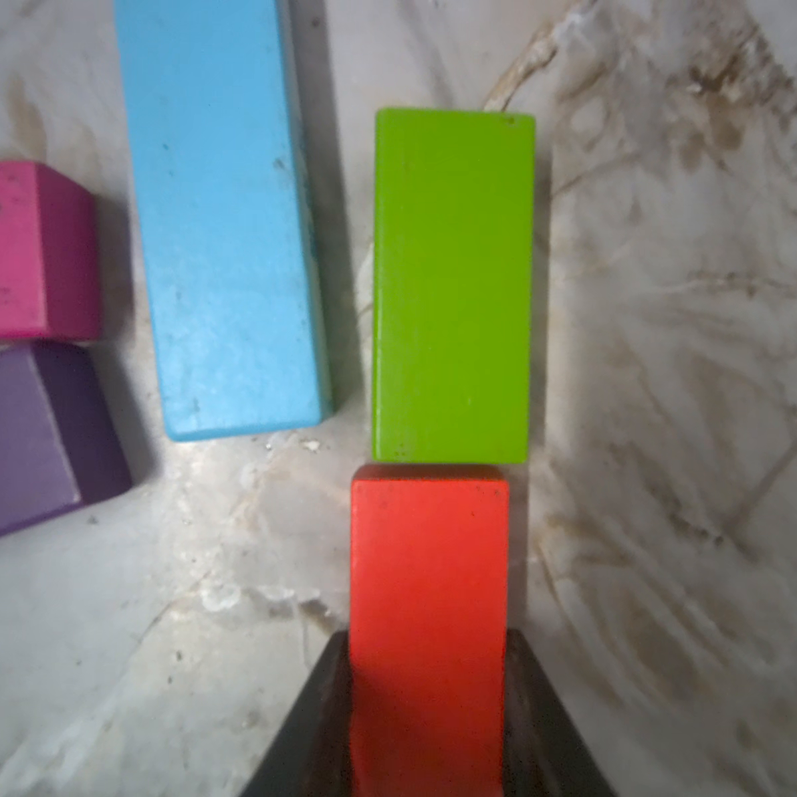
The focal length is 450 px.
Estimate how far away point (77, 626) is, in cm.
9.5
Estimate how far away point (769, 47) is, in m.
0.098
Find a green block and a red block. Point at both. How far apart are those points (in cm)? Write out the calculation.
Green block: pixel (452, 160), depth ≈ 8.1 cm
Red block: pixel (430, 513), depth ≈ 8.3 cm
Difference in the image plane ≈ 6.0 cm
Depth difference = 8.3 − 8.1 = 0.2 cm
Straight-line distance = √(difference in the image plane² + depth difference²) = √(6.0² + 0.2²) = 6.0 cm
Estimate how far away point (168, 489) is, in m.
0.095
